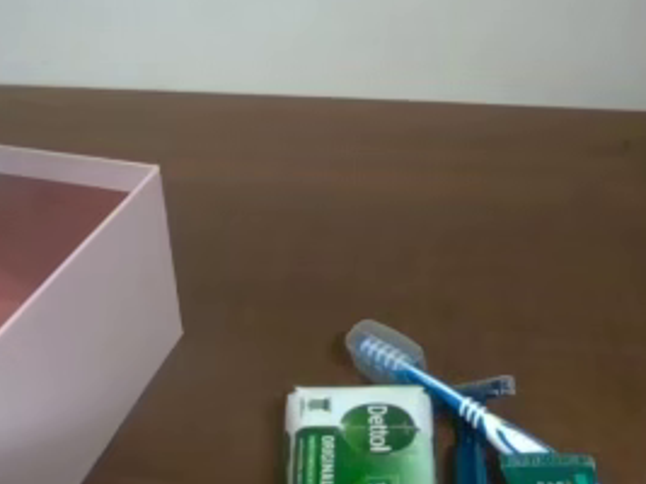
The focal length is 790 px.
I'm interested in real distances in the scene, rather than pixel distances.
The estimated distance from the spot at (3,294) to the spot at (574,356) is 28 centimeters.
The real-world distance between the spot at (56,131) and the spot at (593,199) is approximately 39 centimeters.
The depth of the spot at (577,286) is 42 centimeters.
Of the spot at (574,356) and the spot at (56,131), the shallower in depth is the spot at (574,356).
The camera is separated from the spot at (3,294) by 41 centimeters.
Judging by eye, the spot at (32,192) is 36 centimeters from the camera.
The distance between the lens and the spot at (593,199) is 49 centimeters.
